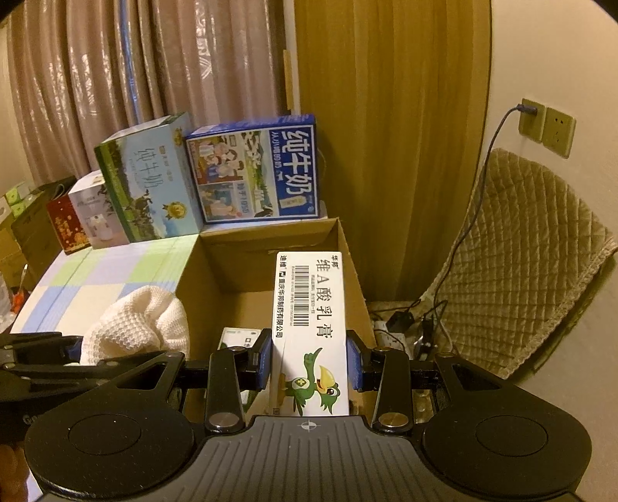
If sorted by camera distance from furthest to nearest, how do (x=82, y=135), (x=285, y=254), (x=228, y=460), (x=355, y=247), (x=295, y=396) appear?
(x=82, y=135) → (x=355, y=247) → (x=285, y=254) → (x=295, y=396) → (x=228, y=460)

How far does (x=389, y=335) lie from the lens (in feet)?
2.409

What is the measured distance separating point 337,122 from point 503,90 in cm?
44.9

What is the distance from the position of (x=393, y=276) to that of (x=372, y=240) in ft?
0.570

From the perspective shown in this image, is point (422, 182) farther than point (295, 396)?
Yes

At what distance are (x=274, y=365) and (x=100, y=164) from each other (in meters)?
0.639

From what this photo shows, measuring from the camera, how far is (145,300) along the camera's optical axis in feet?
0.552

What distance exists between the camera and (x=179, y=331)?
0.572 ft

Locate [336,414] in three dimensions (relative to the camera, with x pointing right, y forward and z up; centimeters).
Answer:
(1.2, 11.2, -6.2)

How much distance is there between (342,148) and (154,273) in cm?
51.6

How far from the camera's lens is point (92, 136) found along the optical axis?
3.896 feet

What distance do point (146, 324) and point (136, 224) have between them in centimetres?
56.6

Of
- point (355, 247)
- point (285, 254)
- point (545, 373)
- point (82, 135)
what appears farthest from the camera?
point (82, 135)

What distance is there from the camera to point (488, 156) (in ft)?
1.851

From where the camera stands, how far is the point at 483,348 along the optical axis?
61.2 centimetres

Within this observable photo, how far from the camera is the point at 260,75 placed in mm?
1179

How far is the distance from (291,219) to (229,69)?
1.040 metres

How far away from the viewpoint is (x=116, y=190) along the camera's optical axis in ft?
1.784

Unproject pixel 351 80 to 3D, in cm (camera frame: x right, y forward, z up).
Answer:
(9.9, 55.0, 42.3)

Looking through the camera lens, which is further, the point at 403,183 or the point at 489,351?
the point at 403,183

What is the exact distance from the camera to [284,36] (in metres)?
1.045

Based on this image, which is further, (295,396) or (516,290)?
(516,290)

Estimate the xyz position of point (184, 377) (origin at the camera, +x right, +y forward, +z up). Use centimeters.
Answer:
(-4.0, 8.3, -3.5)
